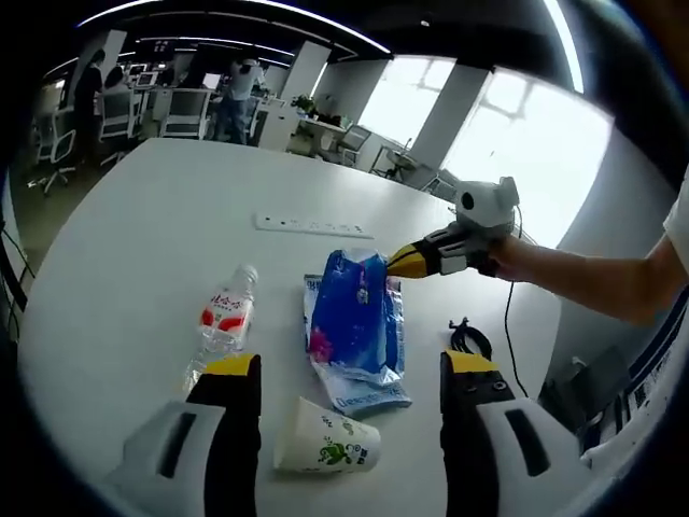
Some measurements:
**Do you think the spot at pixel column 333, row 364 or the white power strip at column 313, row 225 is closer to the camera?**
The spot at pixel column 333, row 364.

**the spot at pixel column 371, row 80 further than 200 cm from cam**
Yes.

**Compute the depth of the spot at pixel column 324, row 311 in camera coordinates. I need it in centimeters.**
20.9 cm.

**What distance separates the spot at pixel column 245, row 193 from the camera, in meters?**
0.493 m.

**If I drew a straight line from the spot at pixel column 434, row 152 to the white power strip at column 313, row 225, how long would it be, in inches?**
112.8 in.

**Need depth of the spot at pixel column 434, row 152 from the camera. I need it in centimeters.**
271.8 cm.

